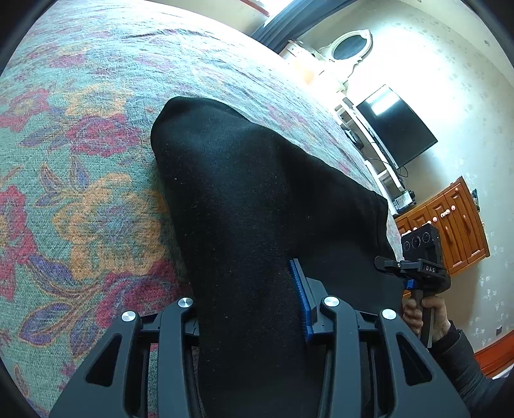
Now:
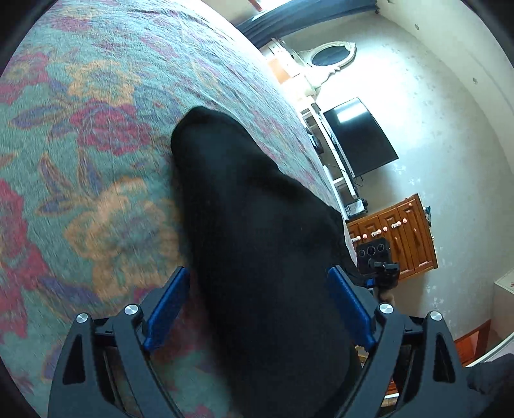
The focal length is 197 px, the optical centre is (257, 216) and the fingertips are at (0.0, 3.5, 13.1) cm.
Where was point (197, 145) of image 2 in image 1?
[178, 131]
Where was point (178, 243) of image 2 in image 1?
[159, 233]
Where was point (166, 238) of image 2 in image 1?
[146, 227]
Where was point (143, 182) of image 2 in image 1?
[128, 177]
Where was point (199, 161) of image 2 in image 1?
[179, 146]
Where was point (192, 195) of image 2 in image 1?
[171, 181]
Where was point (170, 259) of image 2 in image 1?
[148, 248]
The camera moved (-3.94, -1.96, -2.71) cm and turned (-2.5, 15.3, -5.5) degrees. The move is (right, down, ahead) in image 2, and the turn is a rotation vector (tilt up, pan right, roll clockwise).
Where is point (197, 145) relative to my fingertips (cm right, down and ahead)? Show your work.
Same point in image 1: (178, 131)
Lens distortion: large, but it has little effect on this depth
Corrected for the turn = (178, 131) rotated by (2.5, -15.3, 5.5) degrees = (116, 95)
Parallax in x = 116 − 197 = -81 px
Pixels from centre = 116 − 257 = -141 px
Depth = (focal length × move right − pixels from centre × move ahead) ÷ parallax = (197 × (-3.94) − (-141) × (-2.71)) ÷ (-81) = (-776.18 − 382.11) ÷ (-81) = -1158.29 ÷ (-81) = 14.3 cm
Right of the camera ≈ -4.7 cm
Down from the camera ≈ -5.6 cm
Offset = (right, down, depth) − fingertips = (-4.7, -5.6, 14.3) − (0.0, 3.5, 13.1) = (-4.7, -9.1, 1.2) cm
Is that point where the fingertips would close? no
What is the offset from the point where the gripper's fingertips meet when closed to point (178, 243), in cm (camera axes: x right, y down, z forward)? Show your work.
Same point in image 1: (159, 233)
Lens distortion: small
Corrected for the turn = (159, 233) rotated by (2.5, -15.3, 5.5) degrees = (80, 213)
Parallax in x = 80 − 178 = -98 px
Pixels from centre = 80 − 257 = -177 px
Depth = (focal length × move right − pixels from centre × move ahead) ÷ parallax = (197 × (-3.94) − (-177) × (-2.71)) ÷ (-98) = (-776.18 − 479.67) ÷ (-98) = -1255.85 ÷ (-98) = 12.8 cm
Right of the camera ≈ -5.6 cm
Down from the camera ≈ 1.9 cm
Offset = (right, down, depth) − fingertips = (-5.6, 1.9, 12.8) − (0.0, 3.5, 13.1) = (-5.6, -1.6, -0.3) cm
Is that point where the fingertips would close? no
